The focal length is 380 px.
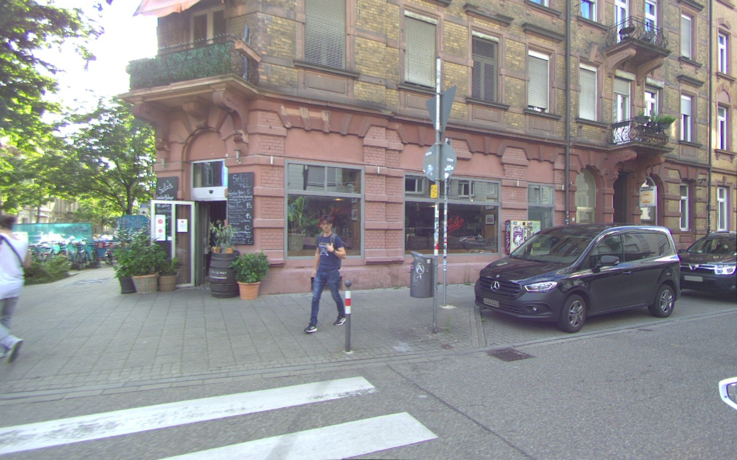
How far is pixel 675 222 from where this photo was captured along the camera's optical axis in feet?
55.3

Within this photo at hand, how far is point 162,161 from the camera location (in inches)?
372

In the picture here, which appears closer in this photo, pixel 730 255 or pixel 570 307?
pixel 570 307

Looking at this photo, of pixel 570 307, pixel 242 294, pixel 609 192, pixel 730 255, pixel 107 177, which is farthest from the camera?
pixel 107 177

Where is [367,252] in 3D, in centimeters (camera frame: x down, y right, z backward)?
(48, -9, -982)

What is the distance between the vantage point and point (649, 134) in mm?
13635

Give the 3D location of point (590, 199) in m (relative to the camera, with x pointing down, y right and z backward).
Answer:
(-1.23, 8.37, -14.45)

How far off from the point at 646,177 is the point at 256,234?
16218 millimetres

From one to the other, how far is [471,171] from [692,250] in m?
5.79

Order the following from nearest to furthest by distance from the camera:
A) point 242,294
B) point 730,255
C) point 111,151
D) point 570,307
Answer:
1. point 570,307
2. point 242,294
3. point 730,255
4. point 111,151

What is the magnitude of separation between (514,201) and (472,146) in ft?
7.52

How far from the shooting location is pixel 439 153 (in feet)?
19.7

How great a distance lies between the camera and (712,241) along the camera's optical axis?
35.8ft

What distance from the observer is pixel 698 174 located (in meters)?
17.1

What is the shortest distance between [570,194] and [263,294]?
35.7 feet

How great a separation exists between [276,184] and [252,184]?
1.73 feet

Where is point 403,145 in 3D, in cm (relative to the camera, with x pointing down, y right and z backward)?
(-234, 89, -1051)

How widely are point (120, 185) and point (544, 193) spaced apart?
3758 cm

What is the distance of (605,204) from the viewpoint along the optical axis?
1406 centimetres

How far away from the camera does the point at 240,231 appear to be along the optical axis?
342 inches

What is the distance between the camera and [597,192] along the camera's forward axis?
1408cm

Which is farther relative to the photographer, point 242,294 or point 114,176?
point 114,176

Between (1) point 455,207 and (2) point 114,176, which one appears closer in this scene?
(1) point 455,207
